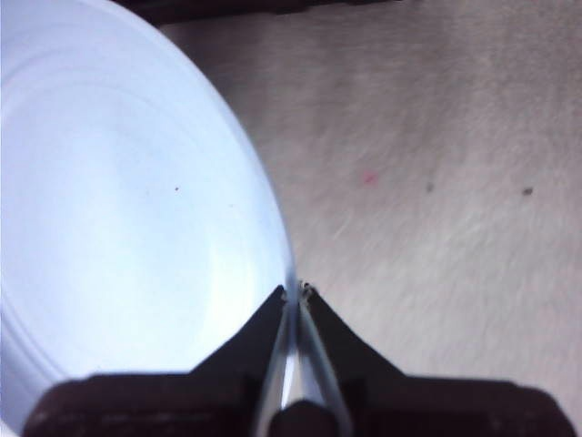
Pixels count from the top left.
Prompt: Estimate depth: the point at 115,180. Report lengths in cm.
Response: 17.9 cm

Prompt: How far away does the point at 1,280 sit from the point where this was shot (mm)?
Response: 204 mm

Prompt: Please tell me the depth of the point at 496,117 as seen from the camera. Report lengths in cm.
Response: 23.6 cm

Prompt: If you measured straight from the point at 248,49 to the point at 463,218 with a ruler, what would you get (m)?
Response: 0.176 m

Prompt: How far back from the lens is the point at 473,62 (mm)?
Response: 236 mm

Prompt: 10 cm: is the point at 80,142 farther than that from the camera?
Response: yes

